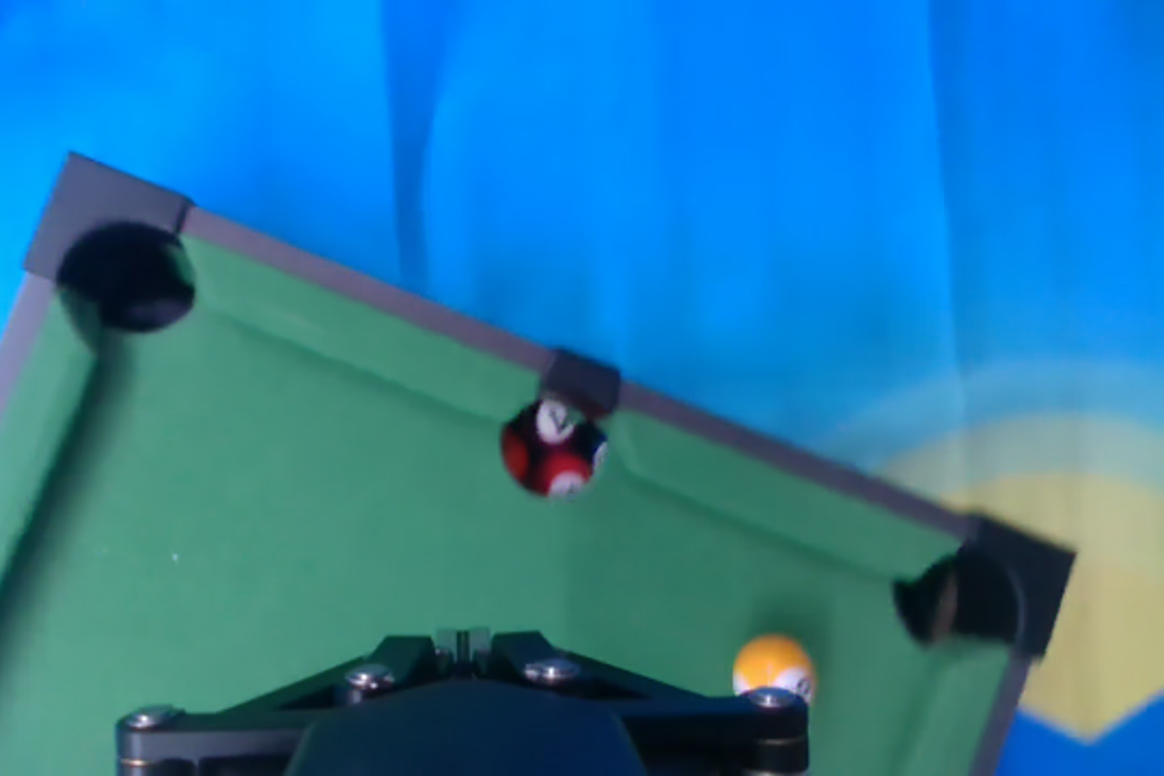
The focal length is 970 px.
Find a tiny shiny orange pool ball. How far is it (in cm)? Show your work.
Pixel: (772, 664)
Edges: (737, 660), (813, 672)
Span in the image = √((813 - 737)² + (672 - 660)²) = 77 px
Physical span ≈ 2.3 cm
Distance = focal length × physical span / span in the image = 970 × 2.3 / 77 = 29.0 cm
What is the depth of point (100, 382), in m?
0.313
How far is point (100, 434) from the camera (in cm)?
31.3
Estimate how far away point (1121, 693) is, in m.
0.402
